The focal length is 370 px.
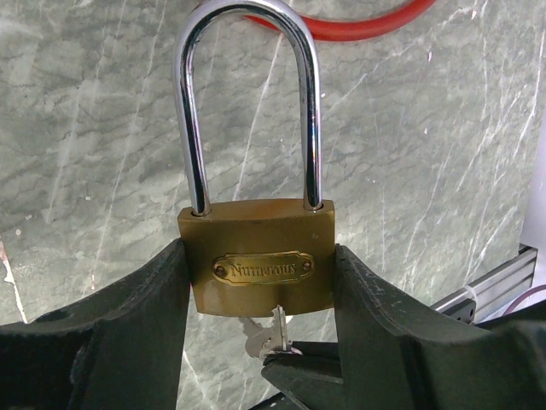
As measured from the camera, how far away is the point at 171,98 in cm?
21.5

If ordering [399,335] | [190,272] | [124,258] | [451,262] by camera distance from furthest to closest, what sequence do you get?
[451,262] → [124,258] → [190,272] → [399,335]

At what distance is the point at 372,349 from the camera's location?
81mm

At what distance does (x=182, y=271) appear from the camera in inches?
4.78

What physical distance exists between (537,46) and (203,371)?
508mm

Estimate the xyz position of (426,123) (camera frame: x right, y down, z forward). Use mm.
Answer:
(147, -78, 348)

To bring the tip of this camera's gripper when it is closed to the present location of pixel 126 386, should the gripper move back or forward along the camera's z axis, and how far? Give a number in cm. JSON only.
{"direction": "back", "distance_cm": 7.3}

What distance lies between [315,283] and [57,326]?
0.089m

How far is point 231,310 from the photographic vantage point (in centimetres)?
14.1

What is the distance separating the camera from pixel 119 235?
21.7 cm

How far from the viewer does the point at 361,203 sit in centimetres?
32.4

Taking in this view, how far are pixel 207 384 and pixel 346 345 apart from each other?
20.7 cm

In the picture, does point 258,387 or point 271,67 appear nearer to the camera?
point 271,67

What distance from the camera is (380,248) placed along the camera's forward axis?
35.5 cm

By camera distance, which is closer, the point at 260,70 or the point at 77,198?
the point at 77,198

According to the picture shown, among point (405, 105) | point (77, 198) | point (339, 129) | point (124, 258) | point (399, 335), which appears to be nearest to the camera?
point (399, 335)

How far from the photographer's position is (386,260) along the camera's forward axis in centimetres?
36.4

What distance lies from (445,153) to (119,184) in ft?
1.044

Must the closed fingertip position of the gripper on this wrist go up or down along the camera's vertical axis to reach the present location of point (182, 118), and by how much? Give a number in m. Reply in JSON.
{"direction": "up", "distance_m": 0.048}

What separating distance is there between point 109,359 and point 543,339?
2.69 inches

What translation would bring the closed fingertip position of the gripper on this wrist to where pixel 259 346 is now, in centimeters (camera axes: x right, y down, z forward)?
(-0.3, 4.7, 2.0)

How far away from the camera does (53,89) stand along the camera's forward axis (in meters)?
0.183

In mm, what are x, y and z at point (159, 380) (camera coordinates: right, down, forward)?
(-30, 46, 97)

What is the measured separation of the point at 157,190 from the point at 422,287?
32.6 cm

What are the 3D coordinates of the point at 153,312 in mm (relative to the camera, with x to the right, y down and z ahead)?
(-30, 27, 93)

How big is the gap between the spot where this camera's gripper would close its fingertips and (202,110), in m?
0.115

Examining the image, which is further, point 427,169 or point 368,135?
point 427,169
